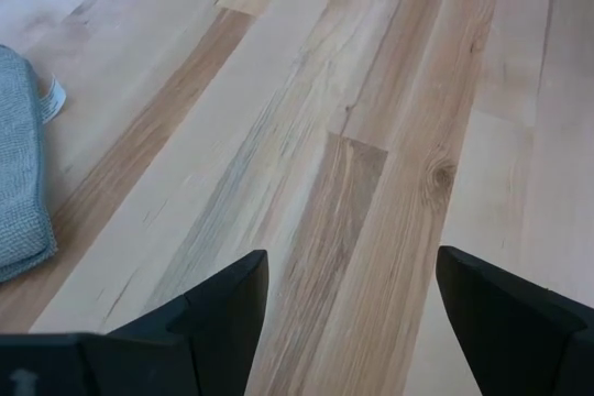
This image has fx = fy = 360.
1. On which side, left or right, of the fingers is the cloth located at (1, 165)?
left
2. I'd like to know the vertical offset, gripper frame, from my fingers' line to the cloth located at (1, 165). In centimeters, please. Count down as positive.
-0.8
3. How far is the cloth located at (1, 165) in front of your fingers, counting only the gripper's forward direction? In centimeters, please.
9.0
